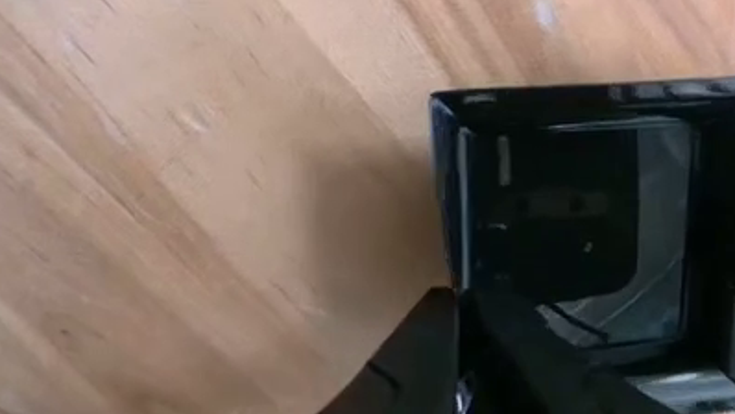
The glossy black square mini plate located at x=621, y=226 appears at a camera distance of 11.0 cm.
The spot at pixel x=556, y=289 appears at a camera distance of 11.3 cm.
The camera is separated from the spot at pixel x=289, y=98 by 10.4 cm.
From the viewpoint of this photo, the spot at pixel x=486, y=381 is 8.5 cm away.
